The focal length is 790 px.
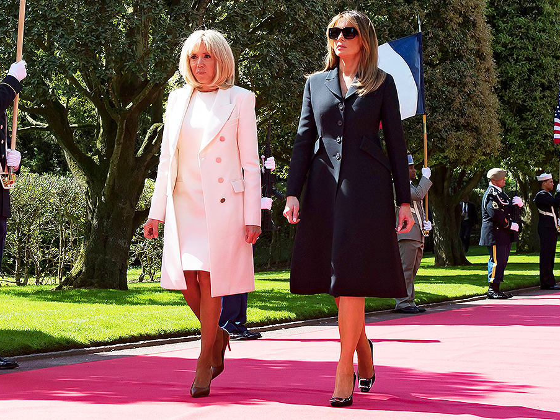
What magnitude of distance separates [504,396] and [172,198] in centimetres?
238

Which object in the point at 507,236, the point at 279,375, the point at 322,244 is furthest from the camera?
the point at 507,236

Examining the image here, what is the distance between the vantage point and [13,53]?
40.4ft

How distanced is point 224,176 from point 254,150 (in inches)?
11.4

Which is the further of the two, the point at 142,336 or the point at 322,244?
the point at 142,336

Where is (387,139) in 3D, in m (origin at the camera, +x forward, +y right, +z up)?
(4.79, 0.65, 0.42)

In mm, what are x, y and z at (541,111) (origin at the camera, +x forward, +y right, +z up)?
(26103, 8601, 3249)

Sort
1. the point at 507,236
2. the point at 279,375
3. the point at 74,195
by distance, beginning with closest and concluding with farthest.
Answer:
the point at 279,375 < the point at 507,236 < the point at 74,195

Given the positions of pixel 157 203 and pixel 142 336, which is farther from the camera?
pixel 142 336

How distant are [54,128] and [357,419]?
12491 mm

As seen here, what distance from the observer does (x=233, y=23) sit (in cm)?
1315

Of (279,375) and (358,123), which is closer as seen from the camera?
(358,123)

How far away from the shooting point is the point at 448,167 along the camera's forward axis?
2594 centimetres

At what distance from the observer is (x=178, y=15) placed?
12831mm

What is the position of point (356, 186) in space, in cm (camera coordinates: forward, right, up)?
(459, 44, 14)

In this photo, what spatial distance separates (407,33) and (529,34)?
7088 millimetres

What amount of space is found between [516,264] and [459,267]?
1.90m

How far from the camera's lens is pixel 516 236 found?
1428 centimetres

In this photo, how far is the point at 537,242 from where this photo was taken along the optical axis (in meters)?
36.3

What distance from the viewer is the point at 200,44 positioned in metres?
4.95

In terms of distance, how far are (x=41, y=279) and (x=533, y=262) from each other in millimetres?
17193

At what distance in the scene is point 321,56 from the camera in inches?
591

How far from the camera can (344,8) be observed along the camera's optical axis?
19827mm
